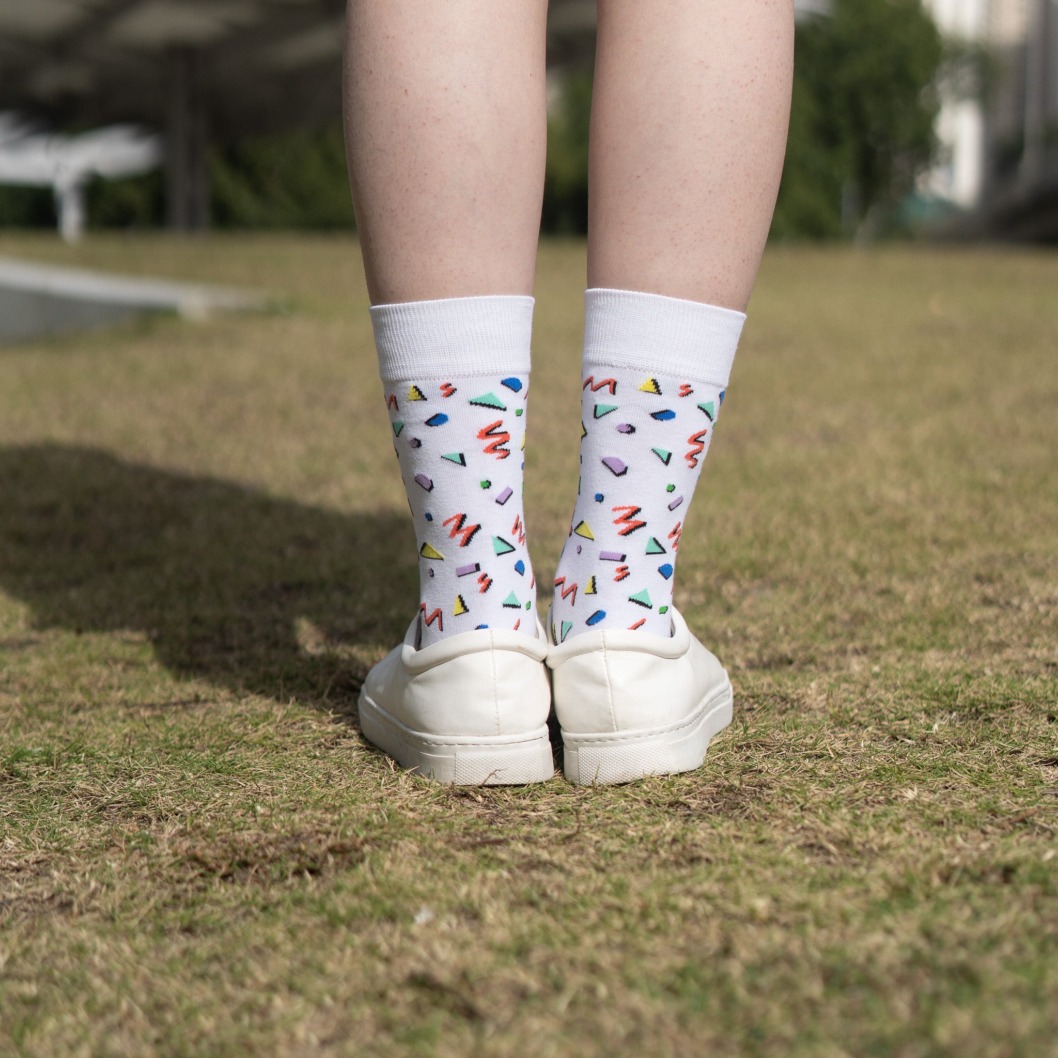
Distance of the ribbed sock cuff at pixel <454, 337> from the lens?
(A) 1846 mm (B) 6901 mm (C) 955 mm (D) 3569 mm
(C) 955 mm
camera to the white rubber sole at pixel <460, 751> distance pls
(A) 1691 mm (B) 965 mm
(B) 965 mm
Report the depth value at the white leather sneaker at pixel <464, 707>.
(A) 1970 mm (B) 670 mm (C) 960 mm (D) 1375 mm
(C) 960 mm
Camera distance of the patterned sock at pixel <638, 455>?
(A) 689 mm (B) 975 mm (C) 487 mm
(B) 975 mm
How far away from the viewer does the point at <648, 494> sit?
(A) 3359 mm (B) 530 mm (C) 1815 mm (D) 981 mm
(D) 981 mm
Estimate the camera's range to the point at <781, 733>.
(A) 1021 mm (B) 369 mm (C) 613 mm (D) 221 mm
(A) 1021 mm
